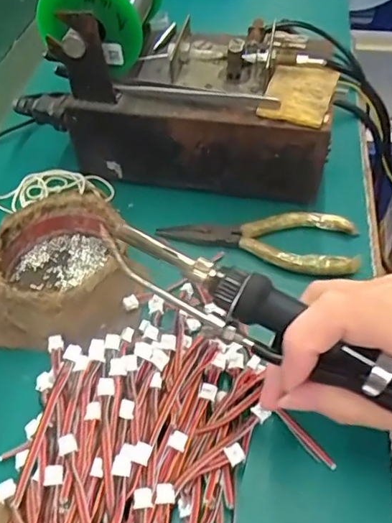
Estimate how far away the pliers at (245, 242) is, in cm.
34.5
